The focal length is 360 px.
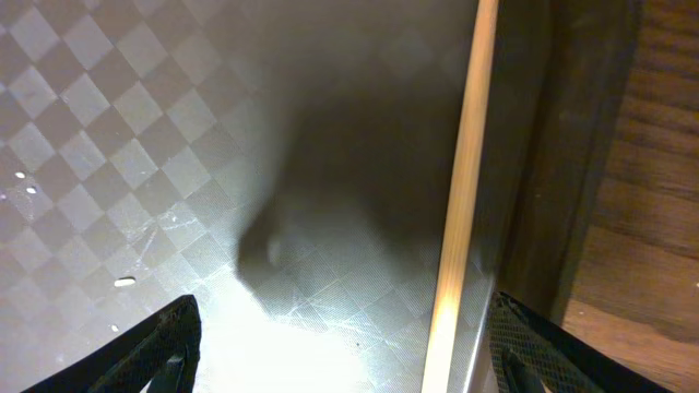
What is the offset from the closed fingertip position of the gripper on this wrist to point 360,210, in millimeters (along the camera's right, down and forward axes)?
(5, -30, 13)

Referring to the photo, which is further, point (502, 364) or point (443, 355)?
point (443, 355)

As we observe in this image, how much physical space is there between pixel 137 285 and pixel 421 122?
0.107 m

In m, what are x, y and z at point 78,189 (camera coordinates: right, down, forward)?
(-0.088, -0.002, 0.115)

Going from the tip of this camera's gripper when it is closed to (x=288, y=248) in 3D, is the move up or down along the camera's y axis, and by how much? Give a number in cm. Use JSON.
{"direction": "up", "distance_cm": 1.8}

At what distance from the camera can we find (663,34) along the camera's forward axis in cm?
9.8

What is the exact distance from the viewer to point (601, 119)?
0.334 feet

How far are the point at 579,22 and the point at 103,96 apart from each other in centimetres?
14.3

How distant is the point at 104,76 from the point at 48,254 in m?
0.064

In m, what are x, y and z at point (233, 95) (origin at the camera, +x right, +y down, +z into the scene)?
(-0.034, -0.030, 0.106)

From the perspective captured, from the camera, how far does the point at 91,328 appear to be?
0.402 feet

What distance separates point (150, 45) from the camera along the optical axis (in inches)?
4.19

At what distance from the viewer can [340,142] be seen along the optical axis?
4.16 inches

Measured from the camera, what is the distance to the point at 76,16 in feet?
0.351

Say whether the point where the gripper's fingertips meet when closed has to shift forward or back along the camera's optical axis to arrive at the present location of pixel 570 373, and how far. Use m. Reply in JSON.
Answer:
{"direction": "back", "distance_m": 0.035}

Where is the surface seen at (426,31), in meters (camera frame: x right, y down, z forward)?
(0.023, -0.046, 0.099)

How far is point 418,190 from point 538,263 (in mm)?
45

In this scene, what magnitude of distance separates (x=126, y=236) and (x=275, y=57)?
0.076 meters

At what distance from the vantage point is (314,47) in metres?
0.102

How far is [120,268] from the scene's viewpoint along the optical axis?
11.8 centimetres

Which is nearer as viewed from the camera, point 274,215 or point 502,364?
point 502,364

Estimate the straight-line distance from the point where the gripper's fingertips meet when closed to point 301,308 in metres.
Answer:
0.025

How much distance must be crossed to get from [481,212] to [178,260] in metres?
0.098

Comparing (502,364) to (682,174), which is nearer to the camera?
(502,364)

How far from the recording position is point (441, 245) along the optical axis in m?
0.108
